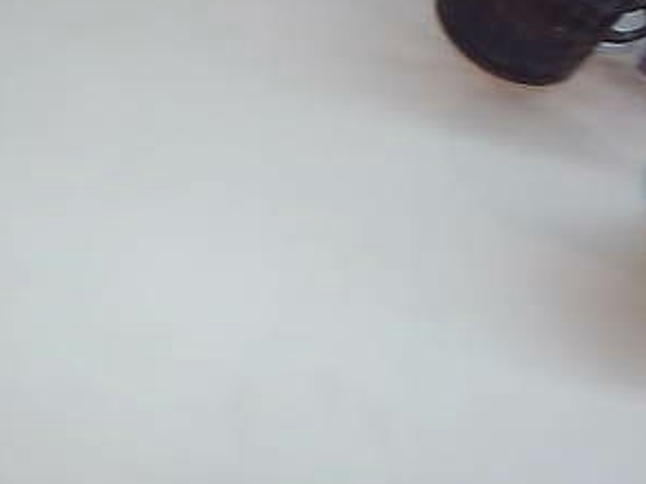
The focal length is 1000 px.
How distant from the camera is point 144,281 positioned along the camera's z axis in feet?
1.105

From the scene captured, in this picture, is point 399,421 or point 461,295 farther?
point 461,295

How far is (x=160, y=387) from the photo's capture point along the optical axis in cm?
31.9

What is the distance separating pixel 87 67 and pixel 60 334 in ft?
0.372

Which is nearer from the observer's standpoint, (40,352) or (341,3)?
(40,352)

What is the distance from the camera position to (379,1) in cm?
44.9

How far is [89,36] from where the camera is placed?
384 millimetres

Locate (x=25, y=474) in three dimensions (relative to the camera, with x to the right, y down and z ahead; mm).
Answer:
(-87, 69, 290)

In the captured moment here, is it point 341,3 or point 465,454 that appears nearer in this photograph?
point 465,454

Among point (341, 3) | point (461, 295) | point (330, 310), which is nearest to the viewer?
point (330, 310)

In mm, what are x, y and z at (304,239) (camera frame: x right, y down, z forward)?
(-7, -1, 368)

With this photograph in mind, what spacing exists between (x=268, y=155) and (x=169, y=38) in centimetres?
6.5

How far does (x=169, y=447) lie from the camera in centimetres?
31.0

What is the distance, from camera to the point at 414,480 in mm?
333

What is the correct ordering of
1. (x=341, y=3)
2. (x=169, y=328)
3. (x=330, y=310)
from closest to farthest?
(x=169, y=328) → (x=330, y=310) → (x=341, y=3)

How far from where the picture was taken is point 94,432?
0.997ft

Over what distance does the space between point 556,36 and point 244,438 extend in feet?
0.726

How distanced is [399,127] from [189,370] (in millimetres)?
145

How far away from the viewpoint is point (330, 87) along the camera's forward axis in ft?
1.354

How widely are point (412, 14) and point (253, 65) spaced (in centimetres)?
8.8

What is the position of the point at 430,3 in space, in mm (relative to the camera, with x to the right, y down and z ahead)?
(48, -108, 459)

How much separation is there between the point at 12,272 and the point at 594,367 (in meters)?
0.213

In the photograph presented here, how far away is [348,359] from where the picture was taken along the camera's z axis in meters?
0.348
